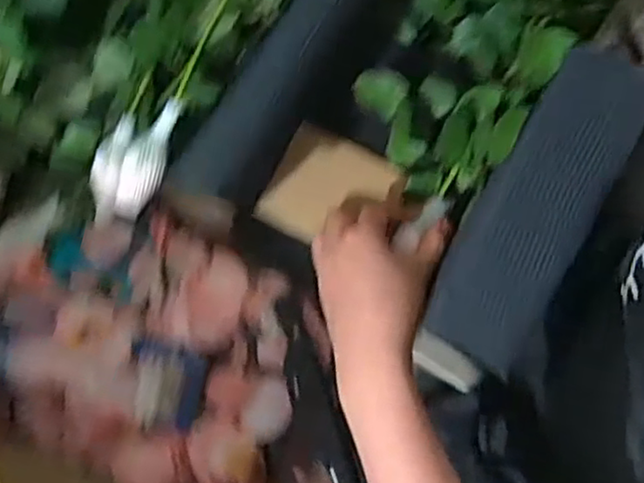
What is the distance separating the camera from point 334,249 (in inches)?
17.92

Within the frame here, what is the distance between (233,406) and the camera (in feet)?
1.80

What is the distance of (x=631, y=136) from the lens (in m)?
0.42

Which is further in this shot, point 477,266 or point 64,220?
point 64,220

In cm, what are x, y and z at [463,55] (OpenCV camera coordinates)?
(11.9, -15.8, 55.7)

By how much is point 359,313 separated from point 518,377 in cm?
10.3

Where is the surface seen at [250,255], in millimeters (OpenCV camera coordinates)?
(-59, 11, 561)

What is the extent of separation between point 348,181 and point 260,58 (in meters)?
0.14

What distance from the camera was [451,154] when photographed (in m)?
0.52

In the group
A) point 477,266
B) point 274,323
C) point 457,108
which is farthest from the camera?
point 274,323

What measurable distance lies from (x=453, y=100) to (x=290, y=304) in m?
0.21

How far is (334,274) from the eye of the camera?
444mm

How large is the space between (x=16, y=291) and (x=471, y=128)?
1.260ft

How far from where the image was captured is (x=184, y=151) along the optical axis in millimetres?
559

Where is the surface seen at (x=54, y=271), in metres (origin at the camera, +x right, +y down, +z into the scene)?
(-0.219, 0.023, 0.557)

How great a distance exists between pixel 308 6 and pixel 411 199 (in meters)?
0.19

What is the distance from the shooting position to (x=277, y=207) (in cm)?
52.8

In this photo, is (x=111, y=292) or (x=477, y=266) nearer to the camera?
(x=477, y=266)

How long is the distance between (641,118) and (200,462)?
40.3 centimetres

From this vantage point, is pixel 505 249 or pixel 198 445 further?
pixel 198 445

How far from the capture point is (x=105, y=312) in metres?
0.54

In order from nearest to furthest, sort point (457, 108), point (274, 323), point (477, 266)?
point (477, 266)
point (457, 108)
point (274, 323)

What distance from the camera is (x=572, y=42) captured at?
1.456ft
